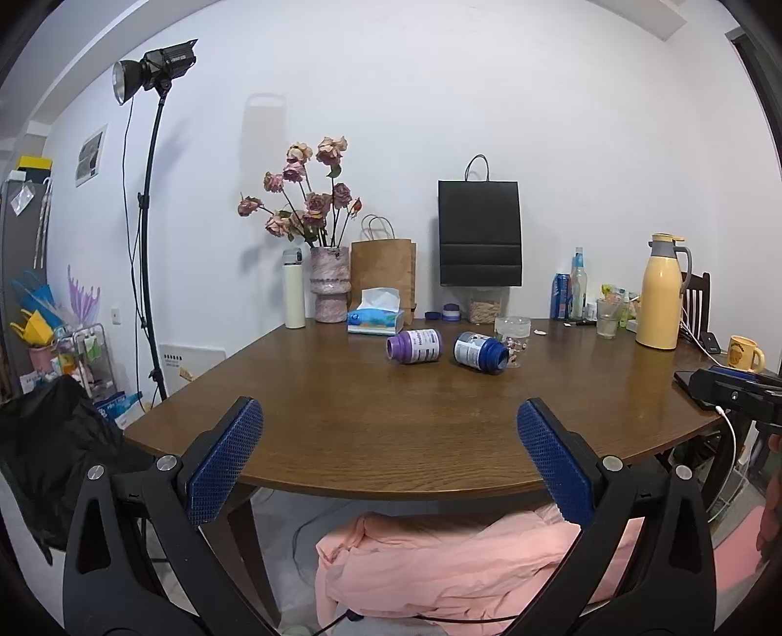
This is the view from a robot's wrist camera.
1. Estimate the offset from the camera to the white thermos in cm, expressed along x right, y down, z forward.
-26.9, -6.6, 84.5
